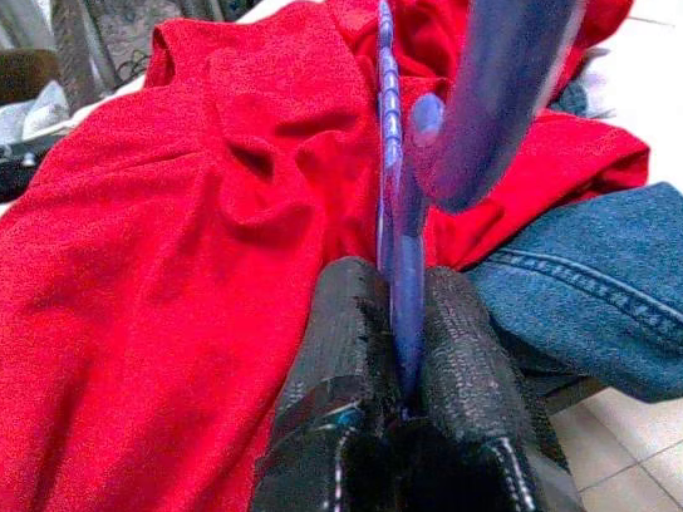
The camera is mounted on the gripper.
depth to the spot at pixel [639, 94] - 26.3 centimeters
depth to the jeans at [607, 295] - 16.5 centimeters
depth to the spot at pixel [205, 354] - 16.4 centimeters
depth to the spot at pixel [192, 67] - 32.9 centimeters
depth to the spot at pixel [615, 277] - 16.6 centimeters
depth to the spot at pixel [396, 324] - 7.1 centimeters
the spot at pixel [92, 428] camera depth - 15.5 centimeters
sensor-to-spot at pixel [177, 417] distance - 15.5 centimeters
